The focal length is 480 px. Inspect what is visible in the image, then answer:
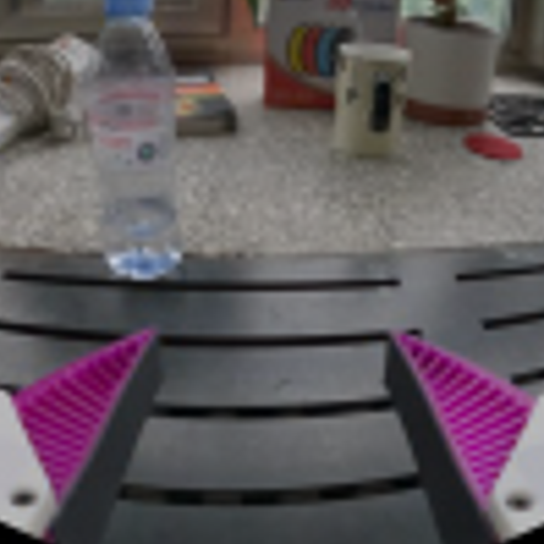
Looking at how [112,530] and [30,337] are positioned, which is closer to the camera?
[112,530]

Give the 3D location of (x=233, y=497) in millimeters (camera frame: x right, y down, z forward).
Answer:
(-20, 122, 236)

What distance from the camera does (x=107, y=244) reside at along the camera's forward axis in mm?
354

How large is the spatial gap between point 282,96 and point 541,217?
0.44 meters

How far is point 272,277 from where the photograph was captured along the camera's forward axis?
0.38 m

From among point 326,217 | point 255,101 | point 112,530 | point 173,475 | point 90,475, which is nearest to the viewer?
point 90,475

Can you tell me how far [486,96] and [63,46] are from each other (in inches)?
26.62

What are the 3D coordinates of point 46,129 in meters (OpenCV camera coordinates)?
(-0.321, -0.187, 0.605)

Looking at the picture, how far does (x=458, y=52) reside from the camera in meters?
0.61

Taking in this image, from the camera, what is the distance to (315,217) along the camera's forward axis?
45.7 centimetres

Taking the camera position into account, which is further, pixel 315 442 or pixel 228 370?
pixel 228 370

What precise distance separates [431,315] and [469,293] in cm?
4.7

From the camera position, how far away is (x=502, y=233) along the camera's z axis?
0.44 metres

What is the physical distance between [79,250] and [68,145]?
0.25 metres

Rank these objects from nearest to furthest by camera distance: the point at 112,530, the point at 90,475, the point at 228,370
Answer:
the point at 90,475 < the point at 112,530 < the point at 228,370

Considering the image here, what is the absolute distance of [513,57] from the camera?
39.53 inches

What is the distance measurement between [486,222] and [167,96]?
33.5 centimetres

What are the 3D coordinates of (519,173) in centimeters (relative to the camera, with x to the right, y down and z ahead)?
(32.0, -11.3, 55.5)

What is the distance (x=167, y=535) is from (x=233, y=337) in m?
0.15

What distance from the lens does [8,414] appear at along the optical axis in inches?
3.89

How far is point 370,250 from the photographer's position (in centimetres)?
41.4

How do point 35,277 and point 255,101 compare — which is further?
point 255,101

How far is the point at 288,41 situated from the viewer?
26.06 inches
